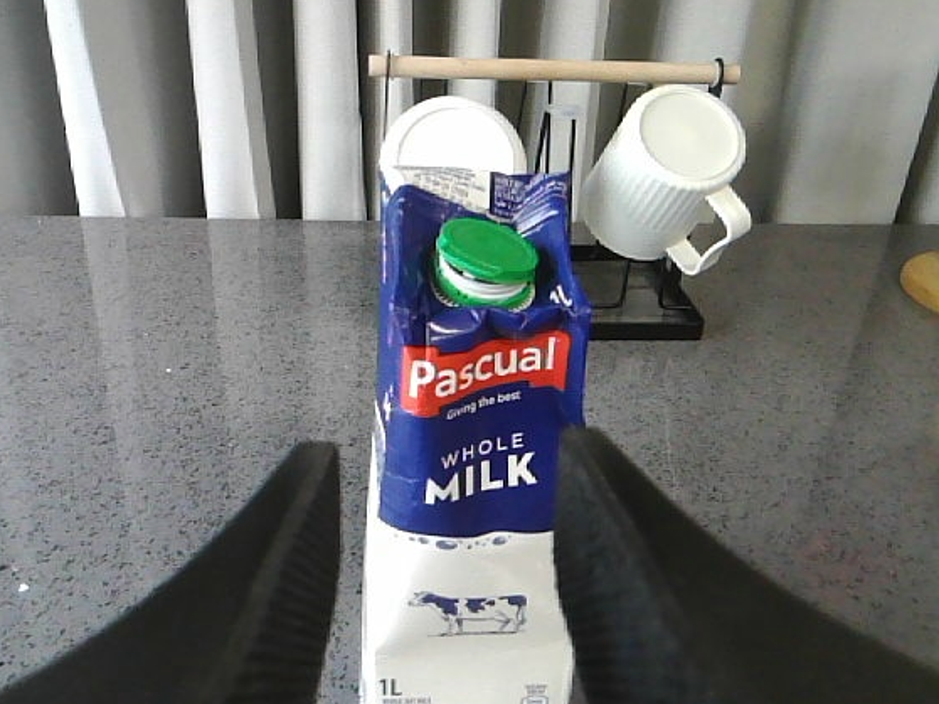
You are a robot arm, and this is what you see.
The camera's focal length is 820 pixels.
### From this photo, how wide is the cup at 675,150? Roughly is fine.
about 10 centimeters

### What's the distance from my viewpoint to the cup at 675,150? Roughly is fine.
about 49 centimeters

